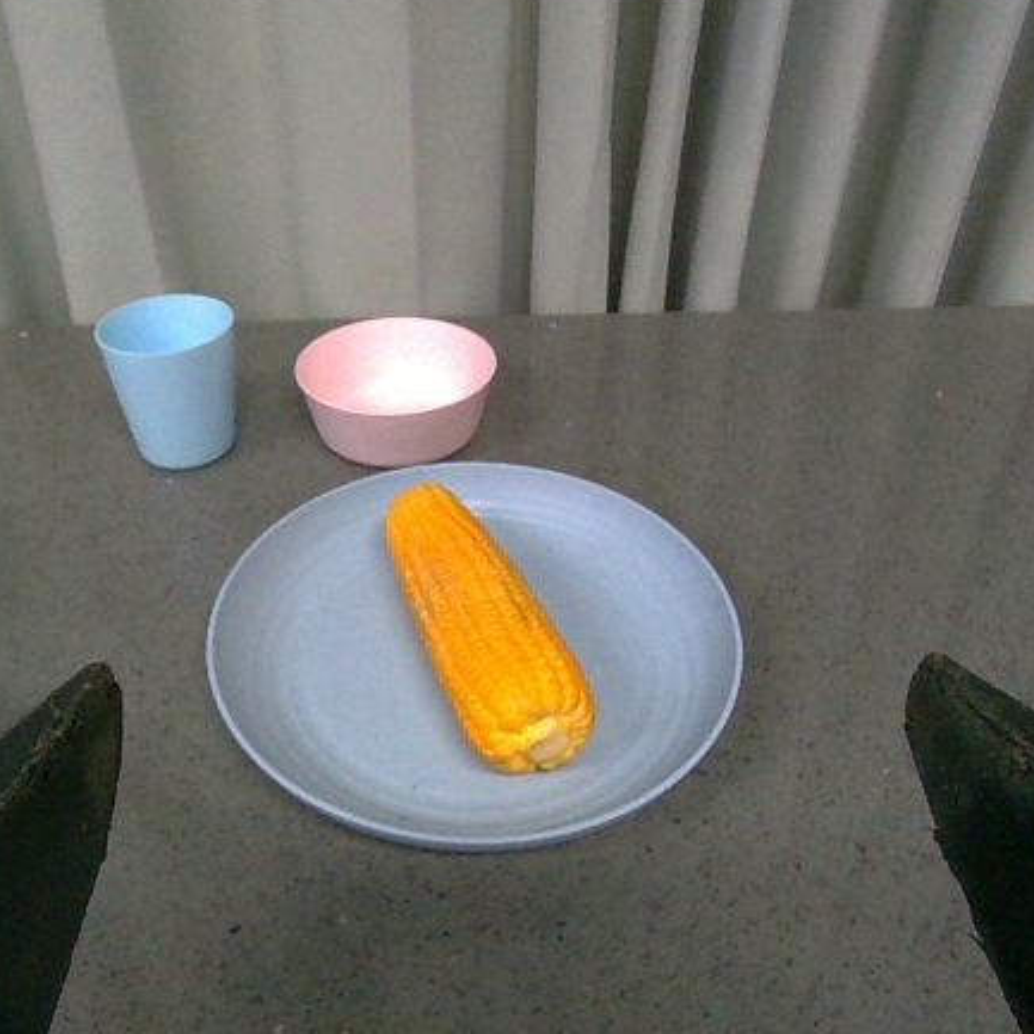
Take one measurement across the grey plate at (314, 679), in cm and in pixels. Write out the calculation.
True size ≈ 21.7 cm
Edges: (206, 656), (743, 656)
Size in pixels = 743 − 206 = 537 px
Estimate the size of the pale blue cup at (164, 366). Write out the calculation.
True size ≈ 10.3 cm
Edges: (164, 294), (164, 469)
Size in pixels = 469 − 294 = 175 px
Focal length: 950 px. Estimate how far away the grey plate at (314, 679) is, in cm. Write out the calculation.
Depth = focal length × true size ÷ size in pixels = 950 × 21.7 ÷ 537 = 38.4 cm
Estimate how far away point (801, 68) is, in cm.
63.8
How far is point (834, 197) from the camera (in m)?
0.686
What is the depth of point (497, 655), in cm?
35.8
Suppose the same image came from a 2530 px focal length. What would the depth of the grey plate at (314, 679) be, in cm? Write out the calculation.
Depth = focal length × true size ÷ size in pixels = 2530 × 21.7 ÷ 537 = 102.2 cm
